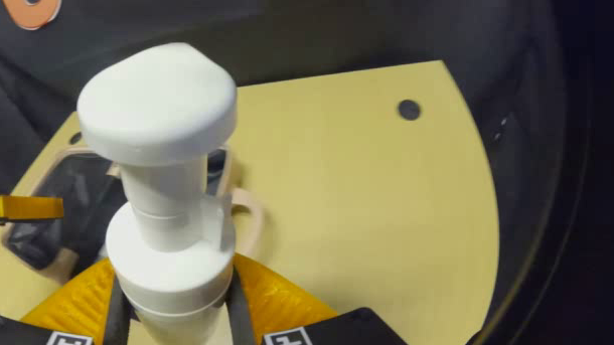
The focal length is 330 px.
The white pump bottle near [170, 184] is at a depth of 67 mm.
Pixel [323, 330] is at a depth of 88 mm.
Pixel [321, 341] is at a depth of 83 mm.
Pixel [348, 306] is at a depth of 404 mm.
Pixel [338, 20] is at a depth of 637 mm.
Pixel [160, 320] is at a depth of 106 mm.
